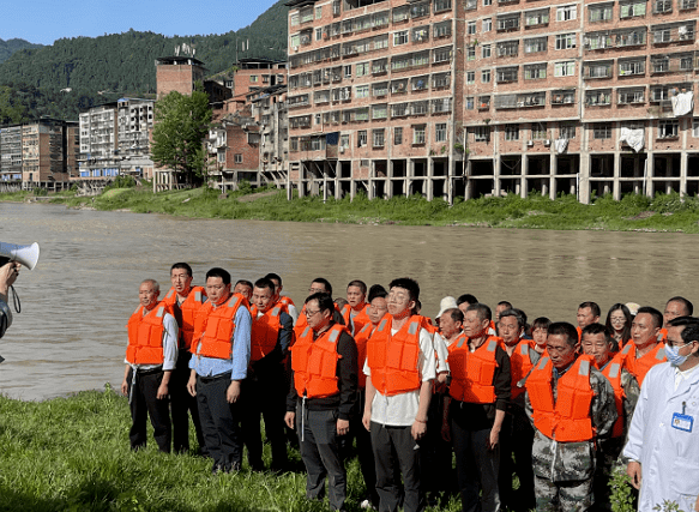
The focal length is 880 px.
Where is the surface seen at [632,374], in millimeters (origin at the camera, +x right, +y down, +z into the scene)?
(2461, 1040, 7886)

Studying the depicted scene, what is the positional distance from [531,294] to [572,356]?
2042cm

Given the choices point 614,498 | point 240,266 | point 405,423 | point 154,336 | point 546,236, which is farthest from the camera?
point 546,236

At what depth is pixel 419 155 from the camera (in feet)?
256

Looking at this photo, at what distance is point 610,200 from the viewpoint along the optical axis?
63187mm

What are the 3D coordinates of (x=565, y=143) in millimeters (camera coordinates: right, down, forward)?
(16228, -8518, 68114)

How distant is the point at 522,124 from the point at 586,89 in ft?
19.8

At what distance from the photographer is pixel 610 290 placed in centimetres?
2859

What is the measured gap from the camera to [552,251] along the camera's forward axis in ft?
143

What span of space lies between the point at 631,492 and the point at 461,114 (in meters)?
69.8

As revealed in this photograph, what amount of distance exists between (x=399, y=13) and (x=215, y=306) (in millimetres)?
74011

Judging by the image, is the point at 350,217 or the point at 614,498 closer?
the point at 614,498

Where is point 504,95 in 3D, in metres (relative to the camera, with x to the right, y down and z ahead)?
(12.31, -12.88, 71.89)

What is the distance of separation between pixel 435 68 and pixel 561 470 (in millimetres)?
71844

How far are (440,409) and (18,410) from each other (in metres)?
5.57

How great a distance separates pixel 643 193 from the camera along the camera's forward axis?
64.9 m

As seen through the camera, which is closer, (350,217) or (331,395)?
(331,395)

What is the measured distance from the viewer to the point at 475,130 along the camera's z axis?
74413 mm

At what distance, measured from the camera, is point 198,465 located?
879 centimetres

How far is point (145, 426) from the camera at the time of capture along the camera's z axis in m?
9.63

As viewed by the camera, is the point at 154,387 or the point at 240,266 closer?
the point at 154,387

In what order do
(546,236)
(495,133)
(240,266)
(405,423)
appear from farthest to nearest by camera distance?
(495,133), (546,236), (240,266), (405,423)

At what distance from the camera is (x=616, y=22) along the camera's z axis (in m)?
64.9
